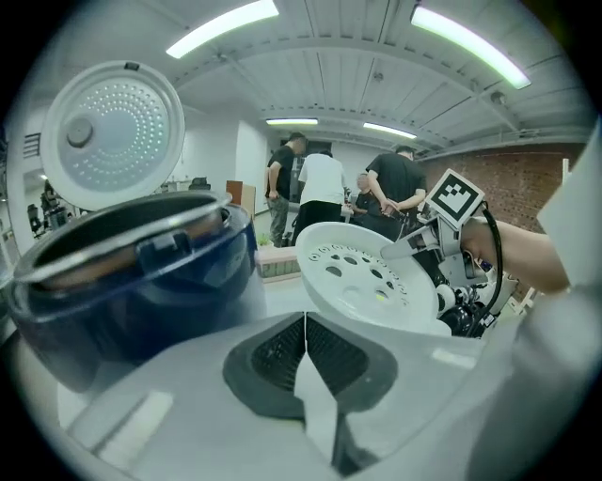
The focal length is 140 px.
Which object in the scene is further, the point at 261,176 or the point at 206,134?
the point at 261,176

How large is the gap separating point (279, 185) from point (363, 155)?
3.745 meters

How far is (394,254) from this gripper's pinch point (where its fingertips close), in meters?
0.188

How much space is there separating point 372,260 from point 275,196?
4.567ft

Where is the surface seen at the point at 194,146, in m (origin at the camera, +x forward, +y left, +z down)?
(2.614, 2.696, -2.414)

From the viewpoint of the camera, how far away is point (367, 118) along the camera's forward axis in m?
2.365

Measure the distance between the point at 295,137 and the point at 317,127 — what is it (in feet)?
8.936

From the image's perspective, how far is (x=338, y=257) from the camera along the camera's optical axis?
23.8 cm

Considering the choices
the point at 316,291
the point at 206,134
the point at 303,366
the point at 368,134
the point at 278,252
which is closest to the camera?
the point at 316,291

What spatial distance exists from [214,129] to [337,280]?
159.12 inches

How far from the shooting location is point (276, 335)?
74mm

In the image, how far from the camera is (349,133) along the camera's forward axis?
3411 mm

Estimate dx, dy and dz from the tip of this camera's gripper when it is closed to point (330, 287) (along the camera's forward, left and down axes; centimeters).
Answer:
(7.5, -3.0, 0.7)

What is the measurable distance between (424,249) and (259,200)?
4125 mm

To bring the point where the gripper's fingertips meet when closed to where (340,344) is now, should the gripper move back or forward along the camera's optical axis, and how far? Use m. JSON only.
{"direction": "back", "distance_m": 0.041}

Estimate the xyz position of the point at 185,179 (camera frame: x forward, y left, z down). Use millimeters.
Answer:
(2772, 2902, -1567)

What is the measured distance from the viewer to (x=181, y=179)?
9.186ft

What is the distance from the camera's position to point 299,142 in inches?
55.31

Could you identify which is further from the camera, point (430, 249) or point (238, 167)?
point (238, 167)

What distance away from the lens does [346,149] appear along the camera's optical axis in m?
3.790

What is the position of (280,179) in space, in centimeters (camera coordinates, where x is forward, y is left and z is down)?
(140.3, 22.8, -65.9)

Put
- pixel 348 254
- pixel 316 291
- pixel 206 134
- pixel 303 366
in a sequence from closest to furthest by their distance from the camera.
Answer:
1. pixel 316 291
2. pixel 303 366
3. pixel 348 254
4. pixel 206 134

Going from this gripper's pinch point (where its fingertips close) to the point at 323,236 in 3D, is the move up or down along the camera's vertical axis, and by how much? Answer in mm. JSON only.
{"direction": "up", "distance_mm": 64}

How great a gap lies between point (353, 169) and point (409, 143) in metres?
1.785

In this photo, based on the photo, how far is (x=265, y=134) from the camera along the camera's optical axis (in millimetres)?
3271

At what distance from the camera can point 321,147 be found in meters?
3.952

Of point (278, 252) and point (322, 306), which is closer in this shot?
point (322, 306)
